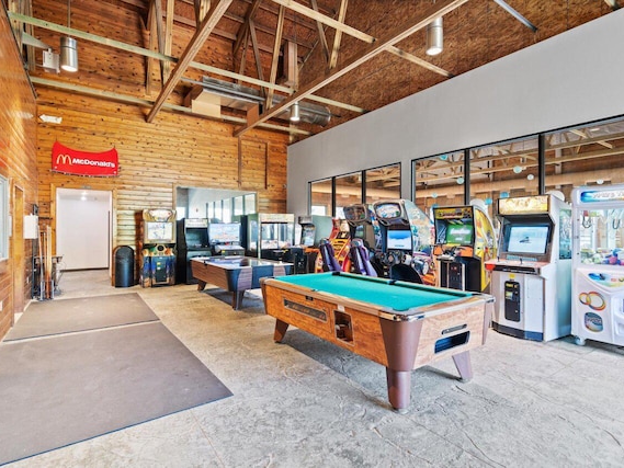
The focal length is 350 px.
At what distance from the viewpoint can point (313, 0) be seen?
23.8 feet

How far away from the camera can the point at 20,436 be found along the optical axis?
2190 mm

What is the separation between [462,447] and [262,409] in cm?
130

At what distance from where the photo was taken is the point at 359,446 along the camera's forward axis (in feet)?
6.78

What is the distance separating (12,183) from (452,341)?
566 centimetres

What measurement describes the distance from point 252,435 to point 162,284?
6.67 metres

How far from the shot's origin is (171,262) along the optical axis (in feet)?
26.8

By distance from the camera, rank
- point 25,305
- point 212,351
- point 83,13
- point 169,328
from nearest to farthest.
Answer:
point 212,351
point 169,328
point 25,305
point 83,13

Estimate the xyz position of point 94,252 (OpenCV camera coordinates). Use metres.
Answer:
(-6.96, 0.60, 11.35)

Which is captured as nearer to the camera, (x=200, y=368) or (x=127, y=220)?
(x=200, y=368)

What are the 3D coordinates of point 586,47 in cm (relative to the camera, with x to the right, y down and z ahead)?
(359, -244, 463)

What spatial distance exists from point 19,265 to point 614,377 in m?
7.42

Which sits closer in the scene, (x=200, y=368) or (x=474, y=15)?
(x=200, y=368)

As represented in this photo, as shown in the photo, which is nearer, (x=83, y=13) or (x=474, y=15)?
(x=474, y=15)

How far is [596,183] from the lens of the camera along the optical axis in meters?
4.87

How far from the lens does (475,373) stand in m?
3.14

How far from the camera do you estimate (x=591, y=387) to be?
2.86 m

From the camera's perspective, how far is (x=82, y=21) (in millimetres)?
7648

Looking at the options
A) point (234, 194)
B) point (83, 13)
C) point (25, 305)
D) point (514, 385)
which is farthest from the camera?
point (234, 194)

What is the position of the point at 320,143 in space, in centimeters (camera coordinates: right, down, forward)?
(23, -244, 949)

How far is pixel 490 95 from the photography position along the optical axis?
18.8 feet

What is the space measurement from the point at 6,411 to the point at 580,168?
695 cm

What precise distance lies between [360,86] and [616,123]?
516 cm
